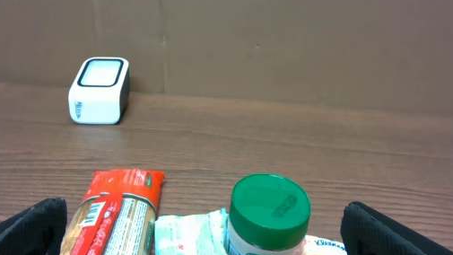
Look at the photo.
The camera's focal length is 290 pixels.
For the TCP to aim directly at the small barcode near (90, 222), the required in-plane correction is 10.6 cm to the left and 13.6 cm down.
Measured left/right from the fingertips, the round green lid sits 5.3 cm to the right.
As far as I can tell, the round green lid is 23.2 cm from the camera.
In the gripper's forward direction, the gap from the tips to the pale teal packet measures 13.0 cm.
